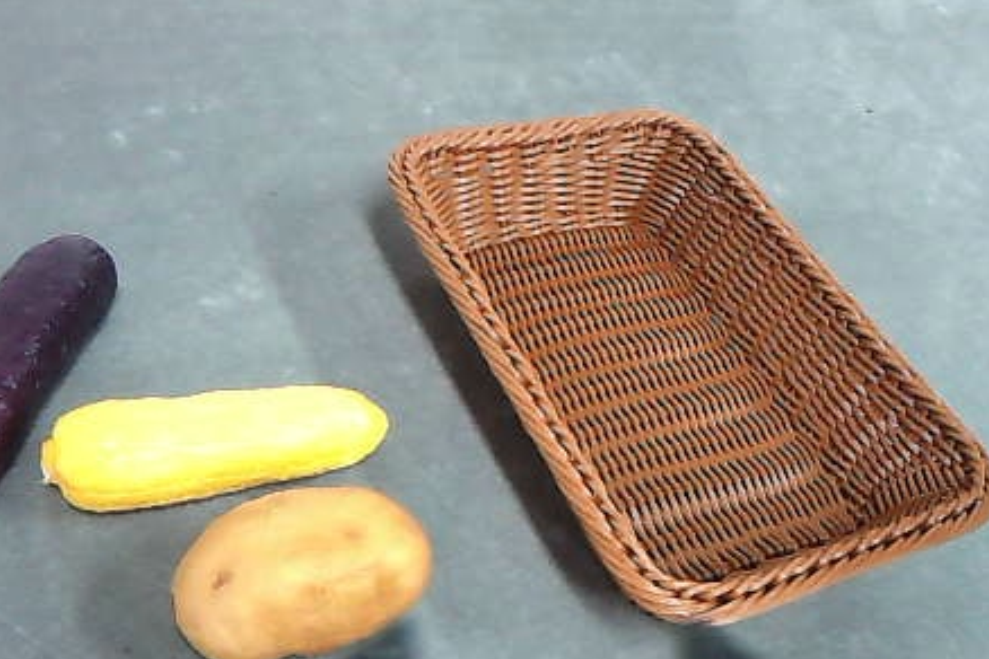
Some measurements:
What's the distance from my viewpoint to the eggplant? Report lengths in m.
0.406 meters
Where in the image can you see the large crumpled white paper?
I can't spot any large crumpled white paper.
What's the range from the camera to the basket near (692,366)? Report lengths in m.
0.528 meters
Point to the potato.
(303,574)
